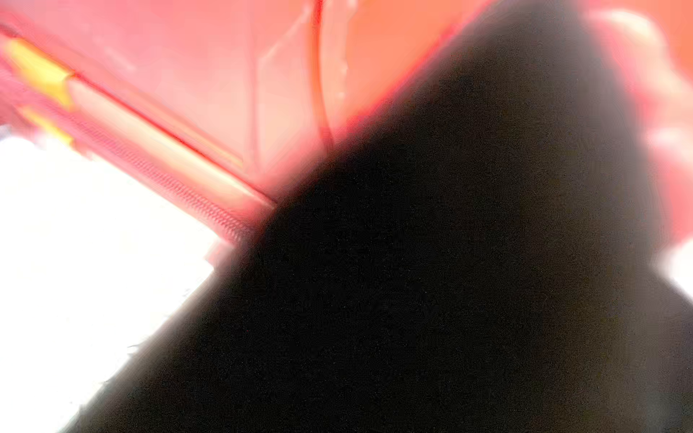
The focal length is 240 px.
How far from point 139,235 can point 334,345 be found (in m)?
0.19

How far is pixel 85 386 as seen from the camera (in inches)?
5.93

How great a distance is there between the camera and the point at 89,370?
6.09 inches

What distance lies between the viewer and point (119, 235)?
7.92 inches

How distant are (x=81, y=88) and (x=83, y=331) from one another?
0.15 meters

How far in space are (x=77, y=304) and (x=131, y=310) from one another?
0.112 feet

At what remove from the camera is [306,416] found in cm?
10.5

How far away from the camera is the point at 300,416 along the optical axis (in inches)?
3.96

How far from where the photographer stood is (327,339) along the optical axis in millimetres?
133

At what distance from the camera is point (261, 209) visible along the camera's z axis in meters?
0.11

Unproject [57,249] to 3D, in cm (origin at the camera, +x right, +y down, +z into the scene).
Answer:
(-21.8, 2.6, 18.5)

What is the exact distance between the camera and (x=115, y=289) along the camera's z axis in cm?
18.1

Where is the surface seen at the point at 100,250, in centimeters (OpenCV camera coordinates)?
(-19.2, 2.8, 19.2)

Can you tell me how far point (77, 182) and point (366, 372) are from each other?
282 mm

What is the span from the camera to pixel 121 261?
19.2cm

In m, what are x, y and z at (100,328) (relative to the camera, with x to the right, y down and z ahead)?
(-0.168, 0.074, 0.167)
